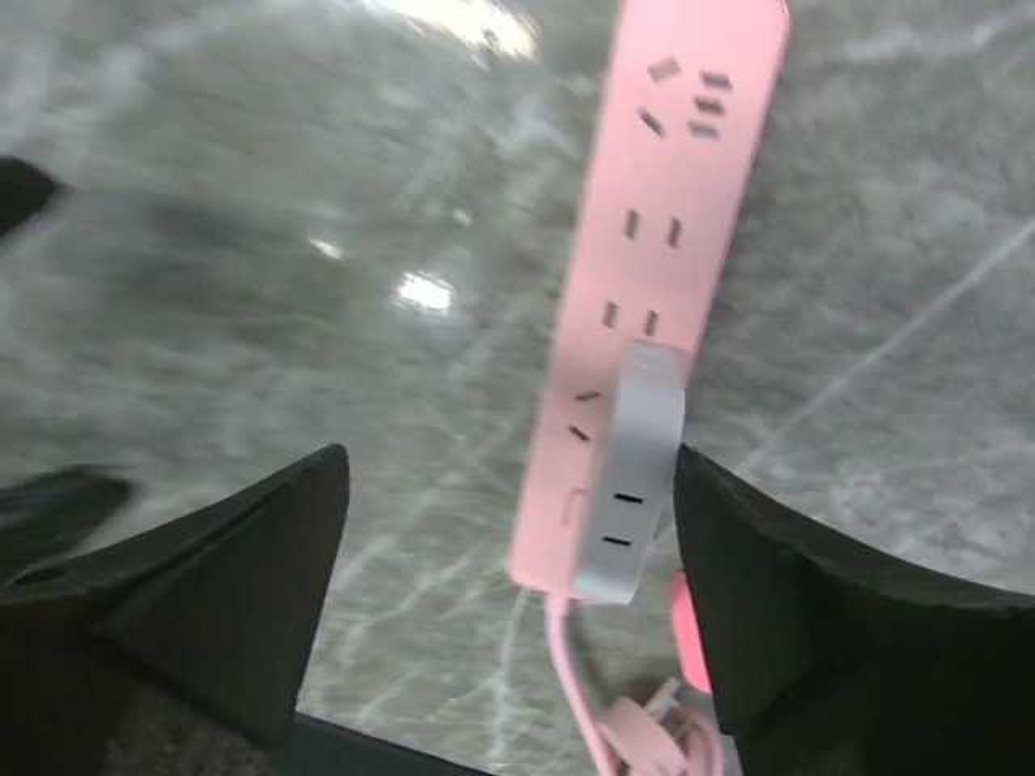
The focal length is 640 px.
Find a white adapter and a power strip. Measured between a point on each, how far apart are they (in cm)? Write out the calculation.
White adapter: at (634, 468), depth ≈ 16.0 cm
Power strip: at (696, 63), depth ≈ 17.0 cm
Difference across the image ≈ 10.9 cm
Depth difference = 17.0 - 16.0 = 1.0 cm
Straight-line distance = sqrt(difference across the image^2 + depth difference^2) = sqrt(10.9^2 + 1.0^2) = 10.9 cm
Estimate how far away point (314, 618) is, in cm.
13.0
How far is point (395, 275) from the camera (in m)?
0.227
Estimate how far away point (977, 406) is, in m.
0.227
